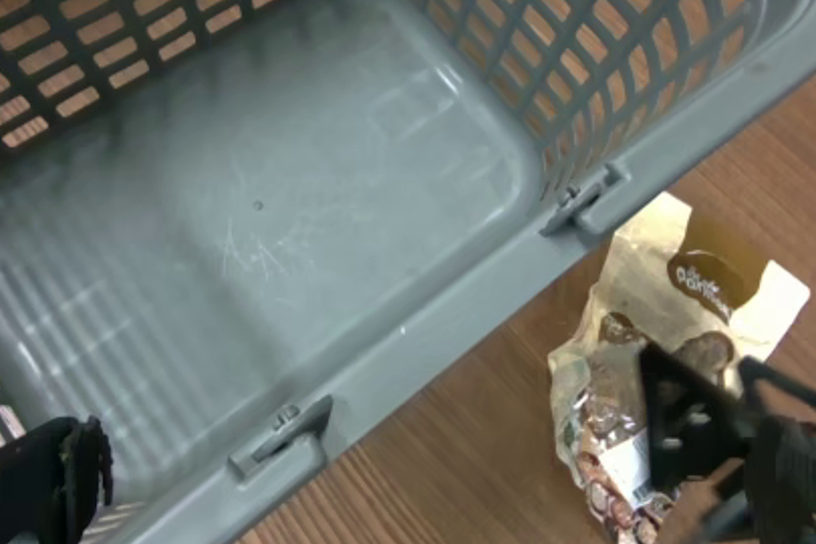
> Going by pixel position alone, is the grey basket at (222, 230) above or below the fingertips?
above
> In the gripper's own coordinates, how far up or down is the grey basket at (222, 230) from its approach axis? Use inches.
4.7in down
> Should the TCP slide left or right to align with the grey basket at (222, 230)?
left
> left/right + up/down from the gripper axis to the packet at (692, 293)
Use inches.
7.1in right and 6.4in down
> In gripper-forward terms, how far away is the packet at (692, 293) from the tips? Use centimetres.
29.8cm
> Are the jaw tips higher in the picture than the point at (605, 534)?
yes
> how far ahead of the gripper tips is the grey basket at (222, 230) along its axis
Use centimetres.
30.8cm
